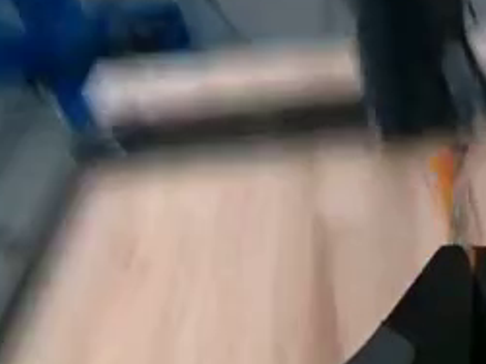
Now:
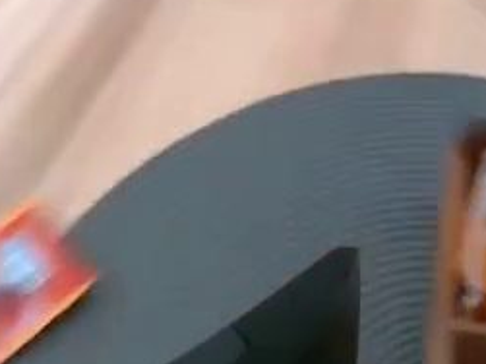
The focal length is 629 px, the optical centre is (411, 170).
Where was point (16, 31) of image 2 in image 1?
out of view
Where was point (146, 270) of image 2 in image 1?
out of view
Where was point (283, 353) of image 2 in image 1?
on the gripper
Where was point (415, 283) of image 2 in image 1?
out of view
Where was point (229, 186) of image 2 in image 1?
out of view
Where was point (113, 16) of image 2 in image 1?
out of view
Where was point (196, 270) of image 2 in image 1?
out of view
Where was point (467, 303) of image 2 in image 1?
out of view
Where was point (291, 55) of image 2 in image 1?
out of view
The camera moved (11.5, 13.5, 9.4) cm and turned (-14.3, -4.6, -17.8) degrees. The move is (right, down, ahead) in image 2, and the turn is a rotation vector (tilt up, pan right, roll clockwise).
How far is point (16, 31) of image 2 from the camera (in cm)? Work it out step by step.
Match in image 1: out of view, so can't triangulate
Depth by eye ≈ 35.8 cm
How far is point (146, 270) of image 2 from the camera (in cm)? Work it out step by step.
Match in image 1: out of view, so can't triangulate
Depth by eye ≈ 28.1 cm
